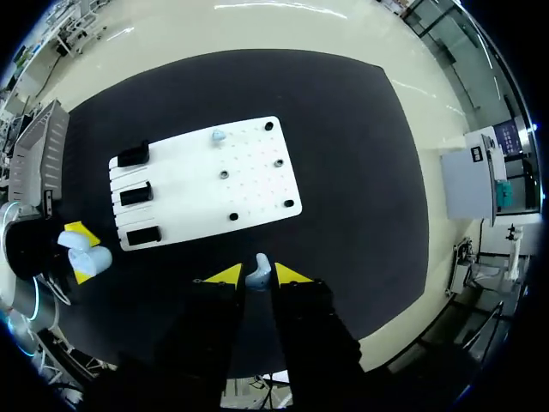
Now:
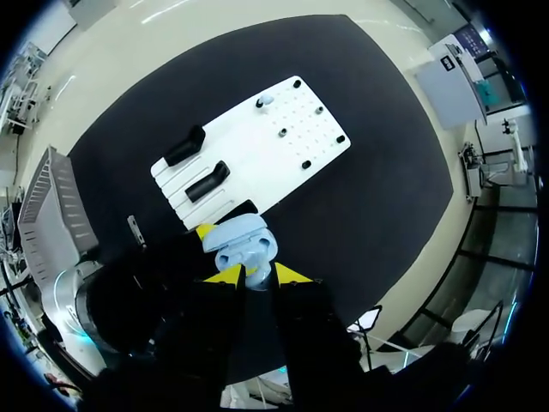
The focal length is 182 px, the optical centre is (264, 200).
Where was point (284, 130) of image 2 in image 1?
[225, 172]
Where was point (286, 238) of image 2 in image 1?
[188, 276]
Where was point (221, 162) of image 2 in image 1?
[148, 183]
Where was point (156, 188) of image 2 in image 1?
[108, 179]
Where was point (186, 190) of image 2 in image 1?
[121, 193]
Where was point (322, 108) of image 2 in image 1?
[282, 162]
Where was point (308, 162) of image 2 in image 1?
[236, 215]
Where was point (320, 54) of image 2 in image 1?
[322, 100]
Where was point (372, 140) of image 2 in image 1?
[335, 216]
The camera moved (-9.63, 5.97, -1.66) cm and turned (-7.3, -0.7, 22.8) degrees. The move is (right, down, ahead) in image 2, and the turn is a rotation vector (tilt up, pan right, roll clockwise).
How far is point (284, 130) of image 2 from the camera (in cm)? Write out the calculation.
In image 1: (225, 172)
Lens distortion: small
With the camera's turn undone = (225, 172) rotated by (7.3, 0.7, -22.8) degrees = (214, 166)
Disparity in x = 214 - 284 = -70 px
Pixels from centre = 214 - 264 = -50 px
Depth = (focal length * move right - pixels from centre * move ahead) / disparity = (182 * (-9.63) - (-50) * (-1.66)) / (-70) = (-1752.66 - 83) / (-70) = -1835.66 / (-70) = 26.2 cm
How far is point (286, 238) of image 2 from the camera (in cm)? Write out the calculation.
In image 1: (188, 276)
Lens distortion: too large to triangulate
Depth: about 26.9 cm
